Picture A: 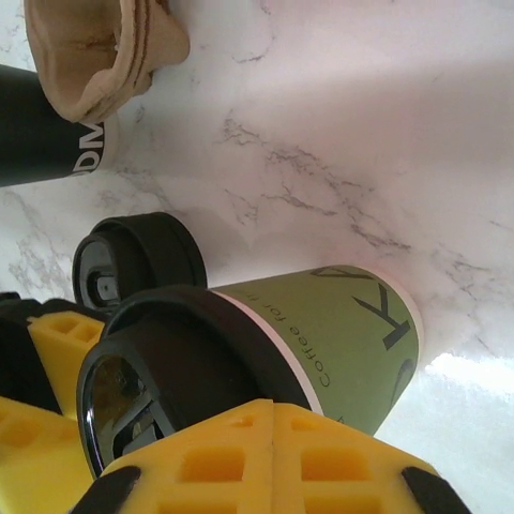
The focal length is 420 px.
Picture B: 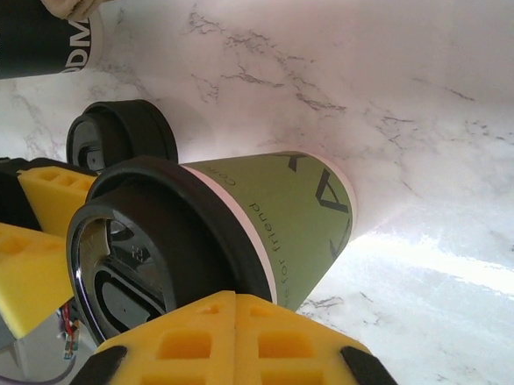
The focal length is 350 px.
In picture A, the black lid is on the left.
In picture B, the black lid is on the left.
